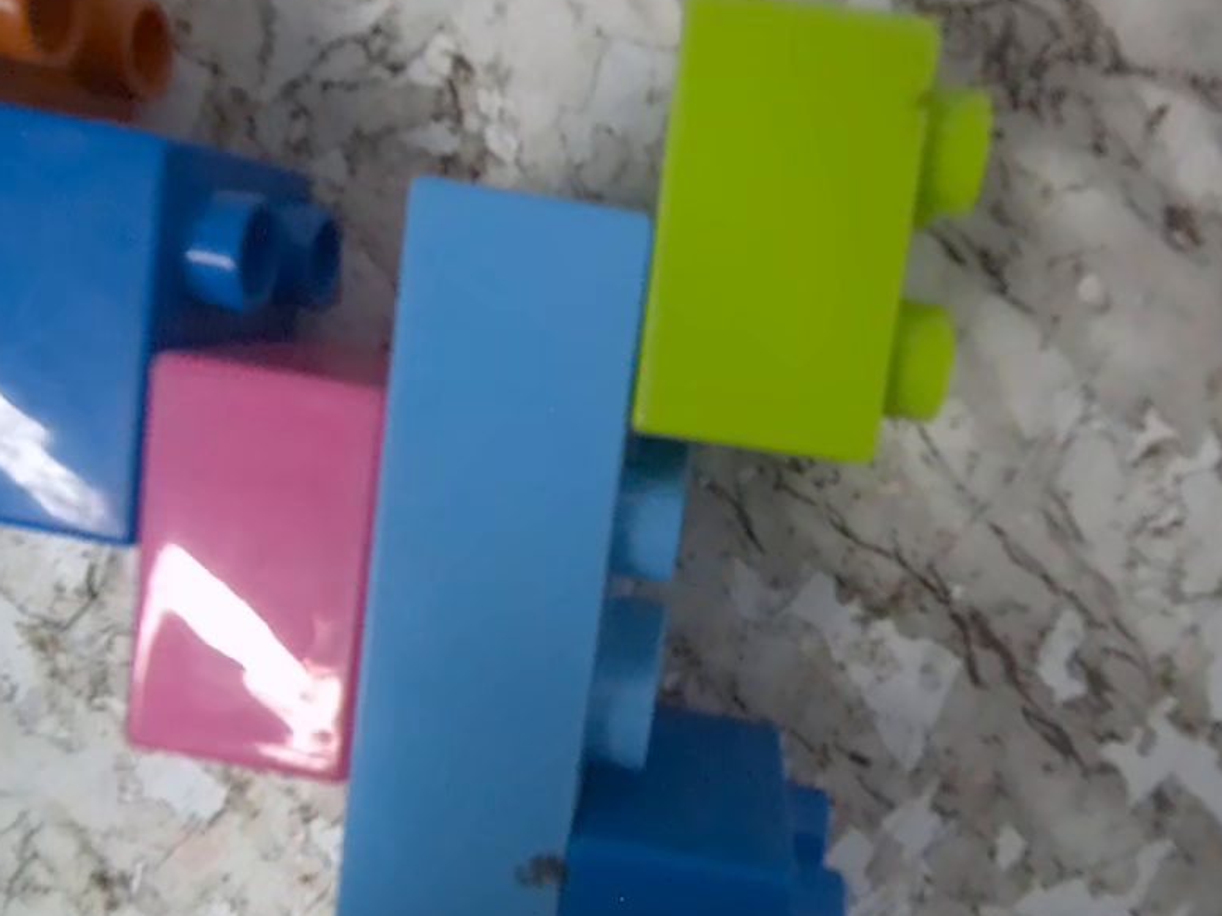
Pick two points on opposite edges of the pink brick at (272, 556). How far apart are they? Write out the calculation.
Physical size ≈ 1.9 cm
Endpoints: (138, 542), (368, 566)
Size in the image = √((368 − 138)² + (566 − 542)²) = 231 px
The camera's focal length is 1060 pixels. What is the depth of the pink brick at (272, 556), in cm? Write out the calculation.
Distance = focal length × physical size ÷ size in the image = 1060 × 1.9 ÷ 231 = 8.7 cm
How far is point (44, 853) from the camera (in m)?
0.13
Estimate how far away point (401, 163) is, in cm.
11.3
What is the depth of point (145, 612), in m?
0.09
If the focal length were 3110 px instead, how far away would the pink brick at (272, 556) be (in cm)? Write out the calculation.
Distance = focal length × physical size ÷ size in the image = 3110 × 1.9 ÷ 231 = 25.6 cm
